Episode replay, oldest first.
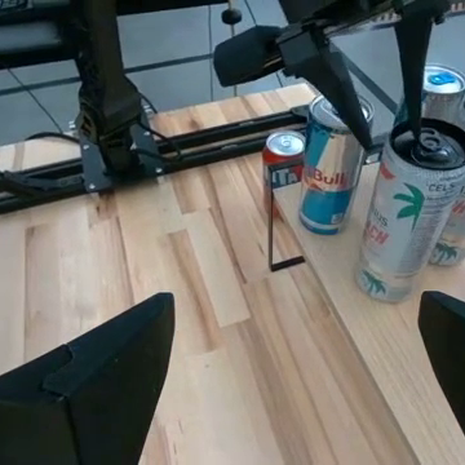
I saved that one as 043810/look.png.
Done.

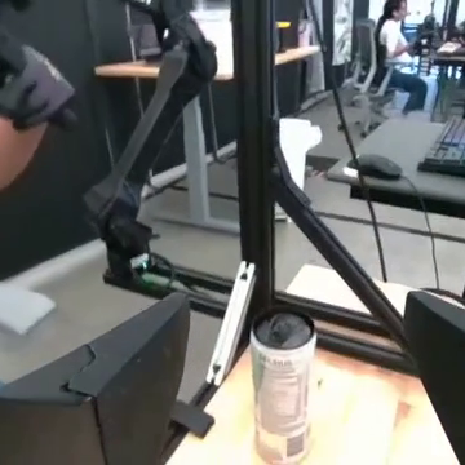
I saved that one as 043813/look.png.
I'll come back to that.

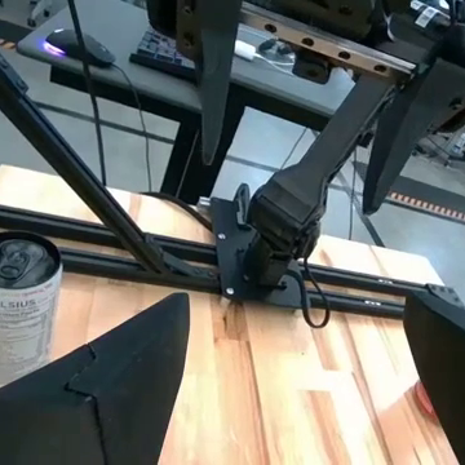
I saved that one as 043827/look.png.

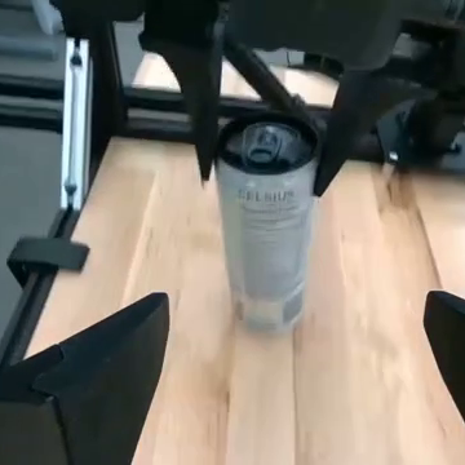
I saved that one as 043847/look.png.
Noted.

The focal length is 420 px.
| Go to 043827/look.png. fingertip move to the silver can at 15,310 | Left by 172 millimeters; down by 85 millimeters; forward by 139 millimeters |
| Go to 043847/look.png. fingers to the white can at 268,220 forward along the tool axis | 114 millimeters |
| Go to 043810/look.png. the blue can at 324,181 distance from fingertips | 267 millimeters |
